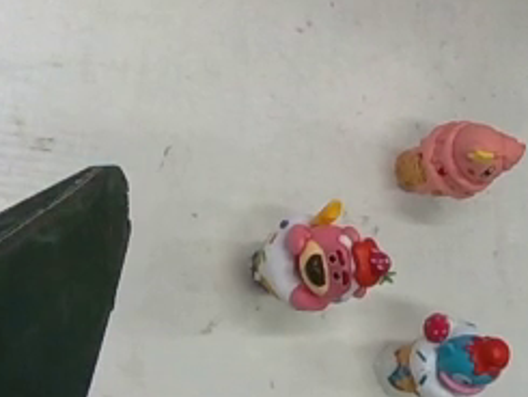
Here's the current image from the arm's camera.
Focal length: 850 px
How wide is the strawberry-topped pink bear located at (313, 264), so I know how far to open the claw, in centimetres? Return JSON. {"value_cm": 3.3}
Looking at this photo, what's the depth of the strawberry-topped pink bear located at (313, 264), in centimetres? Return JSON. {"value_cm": 33.2}
